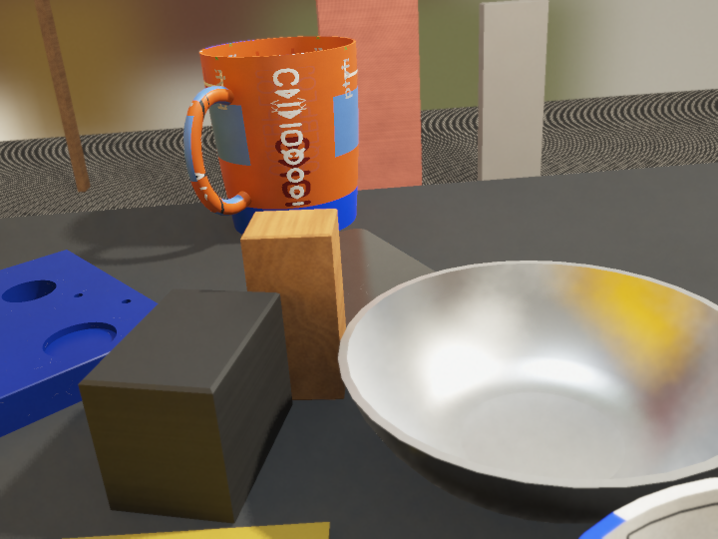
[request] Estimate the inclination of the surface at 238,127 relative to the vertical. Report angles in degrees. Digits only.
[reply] 2
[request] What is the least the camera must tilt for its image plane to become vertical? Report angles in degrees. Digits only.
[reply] 24
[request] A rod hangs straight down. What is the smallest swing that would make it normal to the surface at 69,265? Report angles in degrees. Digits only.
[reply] 0
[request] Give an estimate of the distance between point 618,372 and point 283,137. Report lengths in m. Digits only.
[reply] 0.239
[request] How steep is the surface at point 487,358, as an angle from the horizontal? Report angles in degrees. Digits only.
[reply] 40
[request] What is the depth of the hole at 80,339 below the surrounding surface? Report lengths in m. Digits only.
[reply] 0.003
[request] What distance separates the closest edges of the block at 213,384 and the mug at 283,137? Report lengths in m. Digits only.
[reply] 0.147
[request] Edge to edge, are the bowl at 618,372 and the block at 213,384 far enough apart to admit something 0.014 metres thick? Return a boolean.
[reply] True
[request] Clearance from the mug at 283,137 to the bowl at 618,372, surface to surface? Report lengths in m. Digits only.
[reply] 0.165
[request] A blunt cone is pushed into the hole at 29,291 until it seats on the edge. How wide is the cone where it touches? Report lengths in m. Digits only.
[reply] 0.027
